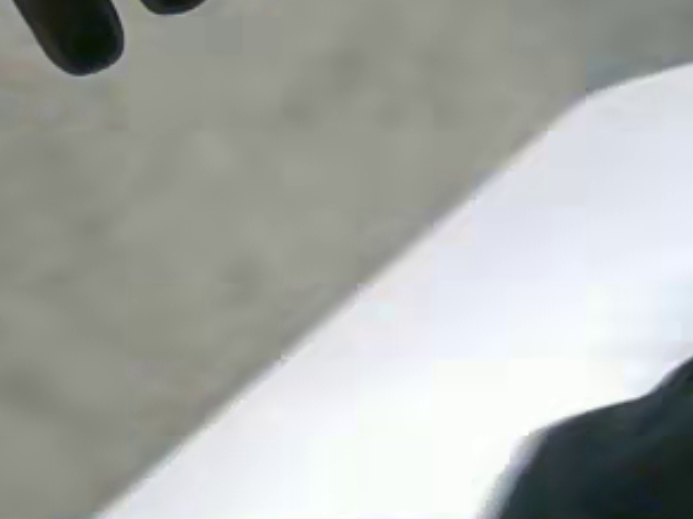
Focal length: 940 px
Along the camera's viewing axis, the spot at pixel (648, 122) is 768mm out.
Of the spot at pixel (1, 394) and the spot at pixel (289, 270), the camera is closer to the spot at pixel (1, 394).
The nearer to the camera, of the spot at pixel (641, 108) and the spot at pixel (422, 439), is the spot at pixel (422, 439).
